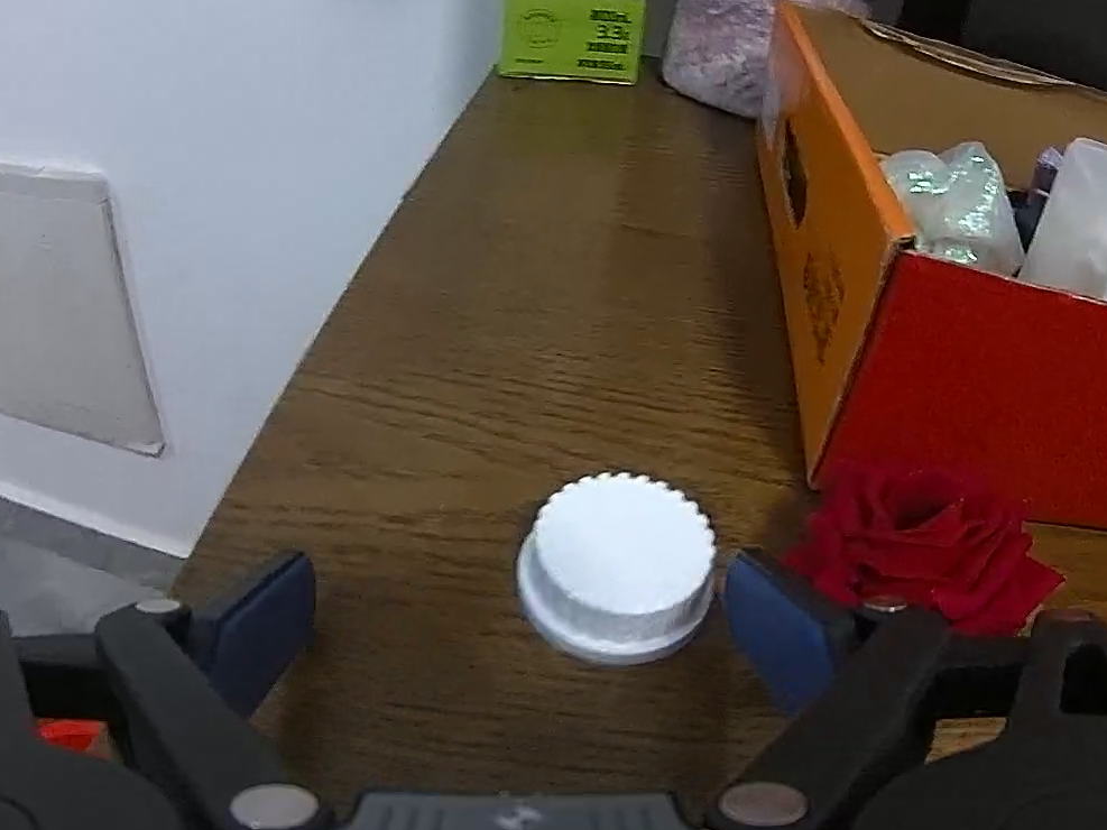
Scanning the image left to right, which of the red rose @ (922, 549) or the white ridged cap @ (617, 579) would the arm reach last? Format: JSON
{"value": "the red rose"}
From the camera's view, which side of the red rose @ (922, 549) faces away from the white ridged cap @ (617, 579), left or right, so a sideways reach there won't hit the white ridged cap @ (617, 579)? Format: JSON
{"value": "right"}
